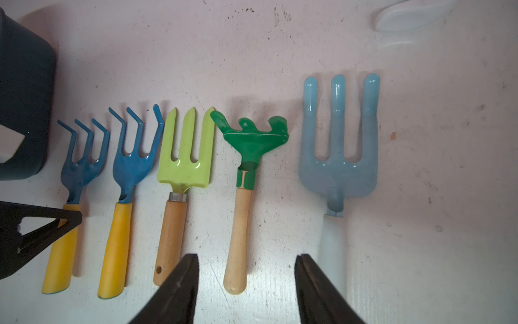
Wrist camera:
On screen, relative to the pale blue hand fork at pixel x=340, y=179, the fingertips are lower.
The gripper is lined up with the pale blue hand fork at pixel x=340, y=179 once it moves 3.1 inches to the right and 0.1 inches up.
